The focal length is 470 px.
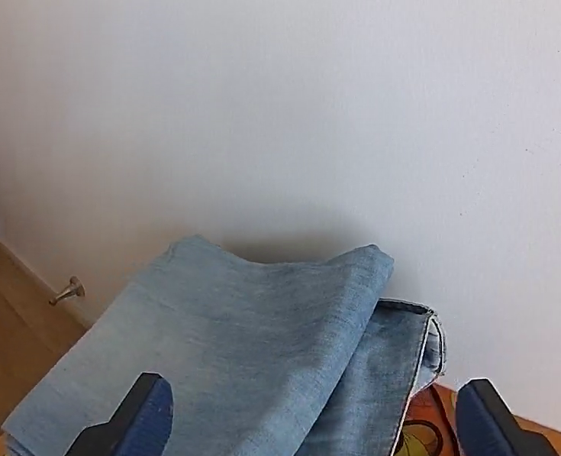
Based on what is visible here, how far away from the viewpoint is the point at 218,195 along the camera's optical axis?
46.5 centimetres

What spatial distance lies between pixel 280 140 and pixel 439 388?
24.4 centimetres

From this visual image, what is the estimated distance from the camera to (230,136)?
1.368 ft

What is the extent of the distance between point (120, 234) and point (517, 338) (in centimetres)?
54.1

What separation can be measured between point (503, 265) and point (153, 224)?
16.72 inches

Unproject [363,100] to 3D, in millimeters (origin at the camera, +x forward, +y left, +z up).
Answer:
(315, -57, 90)

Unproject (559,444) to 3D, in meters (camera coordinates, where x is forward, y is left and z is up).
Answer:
(0.290, -0.218, -0.167)

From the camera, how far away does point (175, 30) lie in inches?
15.66

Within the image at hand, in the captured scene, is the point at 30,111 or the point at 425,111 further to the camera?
the point at 30,111

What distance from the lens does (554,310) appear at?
0.944ft

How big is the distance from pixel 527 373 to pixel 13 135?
0.939 m

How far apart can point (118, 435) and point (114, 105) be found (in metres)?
0.498

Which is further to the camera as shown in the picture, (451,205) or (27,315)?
(27,315)

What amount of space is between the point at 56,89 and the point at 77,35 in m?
0.126

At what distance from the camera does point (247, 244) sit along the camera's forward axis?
47.2cm

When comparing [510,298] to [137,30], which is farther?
[137,30]

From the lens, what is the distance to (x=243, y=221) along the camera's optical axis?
1.507 ft

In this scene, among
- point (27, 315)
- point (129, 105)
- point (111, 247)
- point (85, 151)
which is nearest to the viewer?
point (129, 105)

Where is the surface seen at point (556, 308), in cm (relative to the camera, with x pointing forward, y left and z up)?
(28.6, -19.5, -5.5)

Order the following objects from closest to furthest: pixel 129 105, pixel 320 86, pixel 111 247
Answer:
1. pixel 320 86
2. pixel 129 105
3. pixel 111 247

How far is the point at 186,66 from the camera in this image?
41.1 centimetres

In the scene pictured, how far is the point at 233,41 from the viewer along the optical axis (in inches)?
14.32

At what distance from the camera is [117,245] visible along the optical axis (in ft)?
2.241
